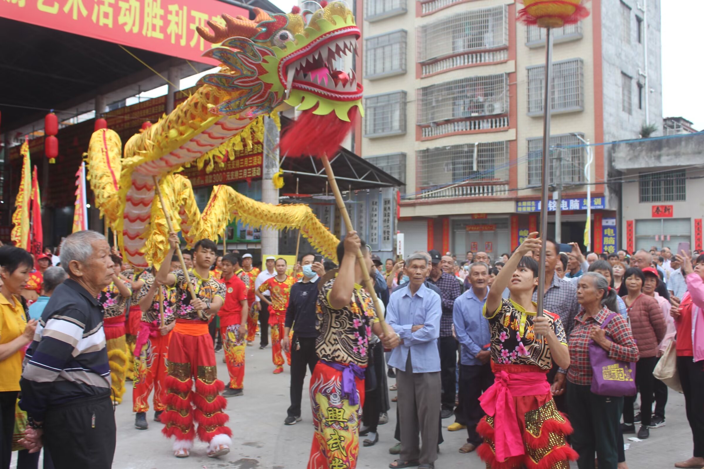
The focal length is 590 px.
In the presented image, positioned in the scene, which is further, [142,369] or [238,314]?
[238,314]

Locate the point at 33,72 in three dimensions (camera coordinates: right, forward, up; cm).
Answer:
(-964, 1770, 489)

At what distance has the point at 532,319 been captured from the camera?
3.58 metres

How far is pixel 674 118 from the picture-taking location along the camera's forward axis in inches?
1066

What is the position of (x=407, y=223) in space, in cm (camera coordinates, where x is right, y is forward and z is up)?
(235, 2498, 46)

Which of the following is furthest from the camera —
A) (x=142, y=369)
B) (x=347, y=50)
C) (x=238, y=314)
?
(x=238, y=314)

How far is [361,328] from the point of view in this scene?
3586mm

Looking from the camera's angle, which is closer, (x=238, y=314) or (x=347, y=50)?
(x=347, y=50)

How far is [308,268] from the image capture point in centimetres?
665

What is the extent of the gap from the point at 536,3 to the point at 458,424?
4049mm

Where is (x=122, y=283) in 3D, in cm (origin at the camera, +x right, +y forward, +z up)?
(-220, 561, -47)

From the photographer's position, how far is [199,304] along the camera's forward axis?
504 centimetres

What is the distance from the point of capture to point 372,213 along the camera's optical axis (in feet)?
61.9

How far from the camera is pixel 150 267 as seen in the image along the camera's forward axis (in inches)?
270

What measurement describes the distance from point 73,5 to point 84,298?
31.8 ft

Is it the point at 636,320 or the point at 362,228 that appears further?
the point at 362,228

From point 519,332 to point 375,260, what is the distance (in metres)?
5.08

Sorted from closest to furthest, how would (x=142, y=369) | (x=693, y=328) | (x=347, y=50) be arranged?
(x=347, y=50) → (x=693, y=328) → (x=142, y=369)

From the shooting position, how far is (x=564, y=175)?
20484mm

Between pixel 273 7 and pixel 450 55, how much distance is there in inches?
400

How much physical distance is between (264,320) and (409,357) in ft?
22.9

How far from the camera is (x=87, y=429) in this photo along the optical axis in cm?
275

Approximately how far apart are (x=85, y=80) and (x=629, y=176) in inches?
724
